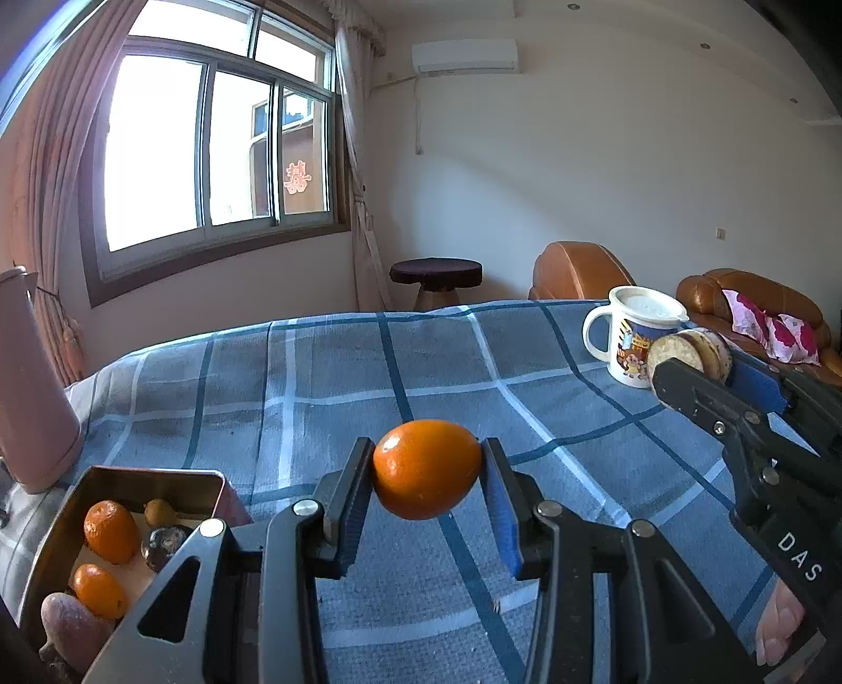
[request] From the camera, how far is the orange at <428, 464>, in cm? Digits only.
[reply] 9.7
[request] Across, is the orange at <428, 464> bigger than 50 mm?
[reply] no
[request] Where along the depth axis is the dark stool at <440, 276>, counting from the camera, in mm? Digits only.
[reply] 1993
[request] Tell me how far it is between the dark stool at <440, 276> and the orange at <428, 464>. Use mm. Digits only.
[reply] 1985
